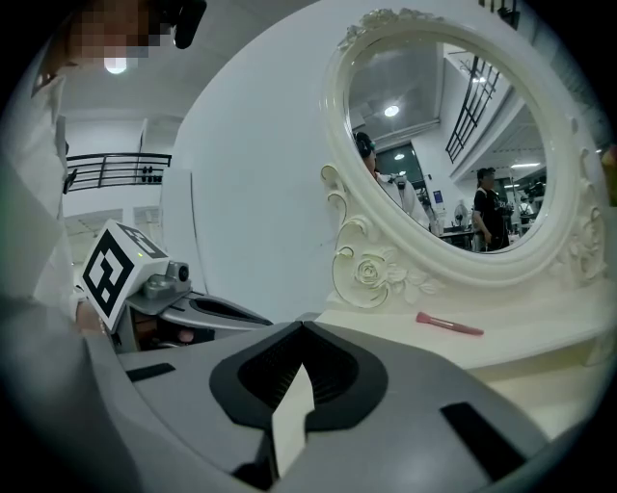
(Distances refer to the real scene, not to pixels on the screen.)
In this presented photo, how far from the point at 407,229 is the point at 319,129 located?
0.33 metres

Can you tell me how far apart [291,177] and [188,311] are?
15.42 inches

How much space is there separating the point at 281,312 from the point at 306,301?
0.14m

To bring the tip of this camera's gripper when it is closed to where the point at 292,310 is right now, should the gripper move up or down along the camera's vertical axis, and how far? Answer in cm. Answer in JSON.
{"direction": "down", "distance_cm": 14.8}

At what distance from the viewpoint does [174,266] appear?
0.12 m

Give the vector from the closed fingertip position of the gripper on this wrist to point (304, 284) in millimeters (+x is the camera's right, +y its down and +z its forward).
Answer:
(1, 48, 311)

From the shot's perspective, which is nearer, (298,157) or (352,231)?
(352,231)

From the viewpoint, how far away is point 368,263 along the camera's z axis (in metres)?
0.25

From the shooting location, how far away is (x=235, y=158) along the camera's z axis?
0.55 metres

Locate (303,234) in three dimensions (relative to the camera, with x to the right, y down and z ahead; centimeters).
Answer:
(-0.9, -4.3, 39.6)

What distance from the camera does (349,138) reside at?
0.24m

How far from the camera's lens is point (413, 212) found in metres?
0.22

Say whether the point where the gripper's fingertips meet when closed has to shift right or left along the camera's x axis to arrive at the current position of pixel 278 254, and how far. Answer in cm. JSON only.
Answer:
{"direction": "left", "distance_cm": 8.4}

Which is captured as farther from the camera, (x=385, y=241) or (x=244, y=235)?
(x=244, y=235)

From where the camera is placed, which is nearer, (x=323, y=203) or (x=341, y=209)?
(x=341, y=209)

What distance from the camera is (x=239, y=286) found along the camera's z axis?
2.162 ft

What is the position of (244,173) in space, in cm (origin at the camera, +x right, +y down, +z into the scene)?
(-24.8, -30.7, 52.0)

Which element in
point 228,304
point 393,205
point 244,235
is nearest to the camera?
point 228,304

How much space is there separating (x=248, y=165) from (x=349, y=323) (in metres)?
0.62

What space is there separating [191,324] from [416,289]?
1.045 feet

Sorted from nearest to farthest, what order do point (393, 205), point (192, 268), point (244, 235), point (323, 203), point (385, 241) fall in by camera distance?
point (393, 205), point (385, 241), point (323, 203), point (244, 235), point (192, 268)

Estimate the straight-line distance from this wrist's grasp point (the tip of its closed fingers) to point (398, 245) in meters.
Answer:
0.21

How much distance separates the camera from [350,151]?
237 mm

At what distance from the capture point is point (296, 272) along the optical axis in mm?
429

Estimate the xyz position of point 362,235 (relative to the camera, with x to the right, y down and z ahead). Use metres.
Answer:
(0.106, -0.028, 0.267)

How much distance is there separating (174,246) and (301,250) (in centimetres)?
109.5

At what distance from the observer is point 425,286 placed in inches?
8.24
